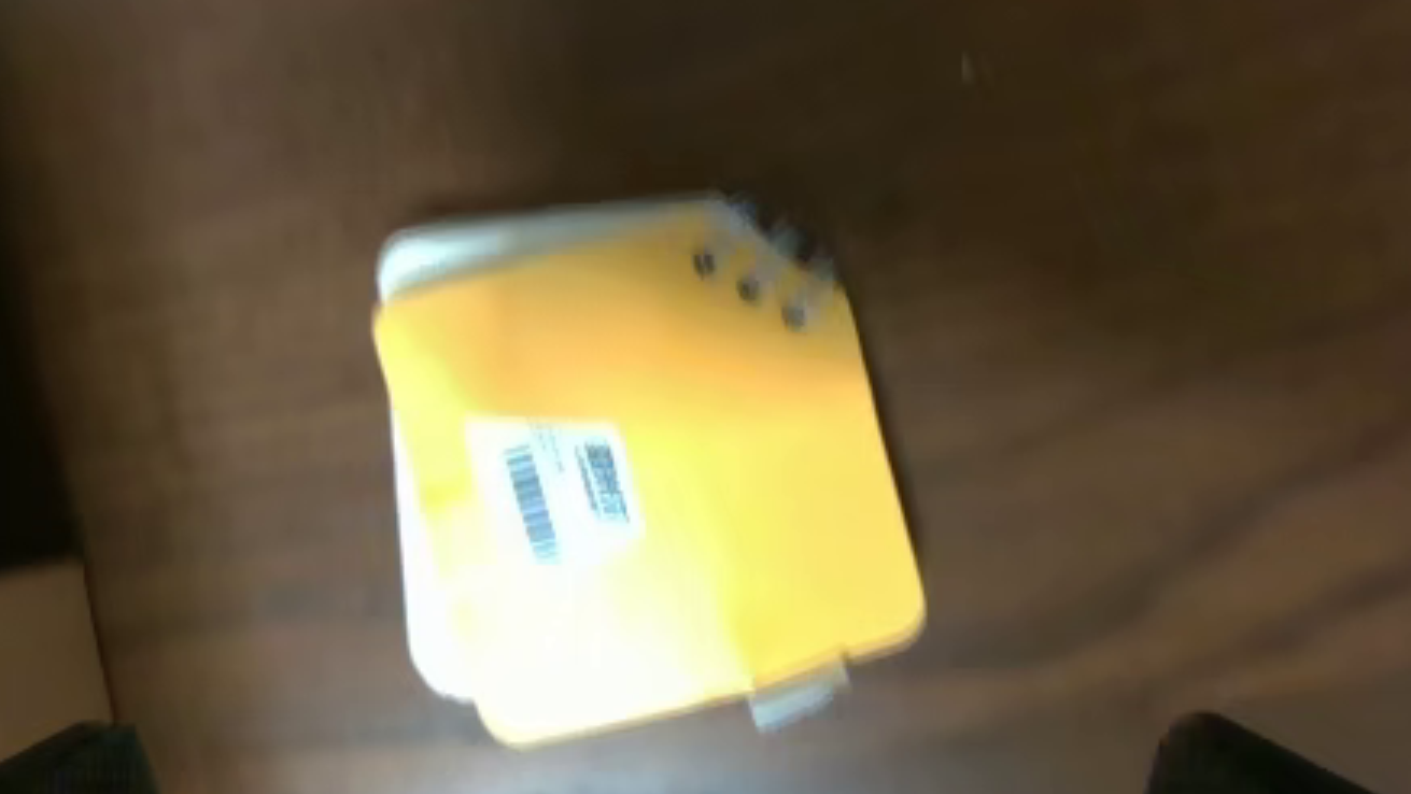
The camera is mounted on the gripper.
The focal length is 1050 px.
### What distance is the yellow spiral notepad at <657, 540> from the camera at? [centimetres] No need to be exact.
Estimated at 18 centimetres.

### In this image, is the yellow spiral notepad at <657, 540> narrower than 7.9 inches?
yes

